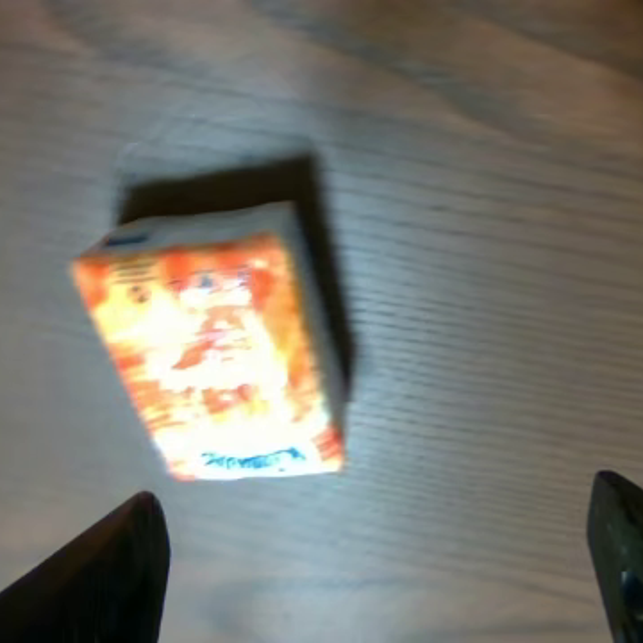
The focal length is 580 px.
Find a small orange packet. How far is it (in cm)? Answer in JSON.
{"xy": [197, 288], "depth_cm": 13.2}
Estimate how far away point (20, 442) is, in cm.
20.0
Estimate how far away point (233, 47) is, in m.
0.128
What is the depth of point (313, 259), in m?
0.156
